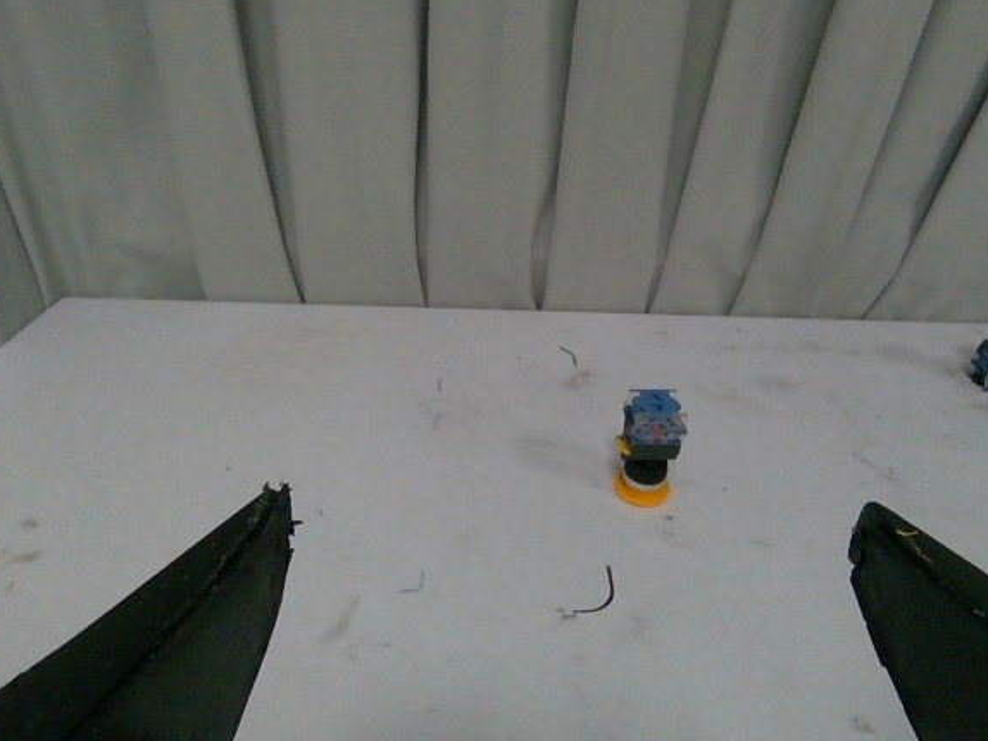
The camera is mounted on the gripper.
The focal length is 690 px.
Question: The yellow cap seen at (637, 497), left of the hand or right of it?
Answer: right

Question: How much more forward travel do the fingers need to be level with the yellow cap seen at (637, 497)? Report lengths in m.
Answer: around 0.278 meters

